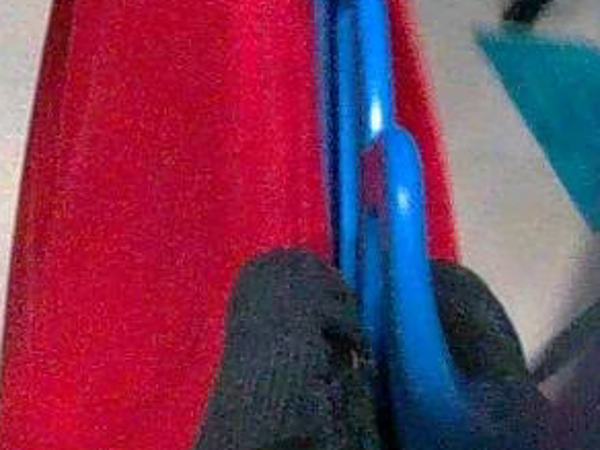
Checking: how far is pixel (418, 348) from my camera right now? Roughly is fine. 3 in.
Checking: how far is pixel (572, 426) from my camera right now? Roughly is fine. 3 in.
Checking: how far is pixel (319, 25) from my camera right now? Roughly is fine. 4 in.
Checking: how far is pixel (375, 220) from my camera right now? Roughly is fine. 4 in.
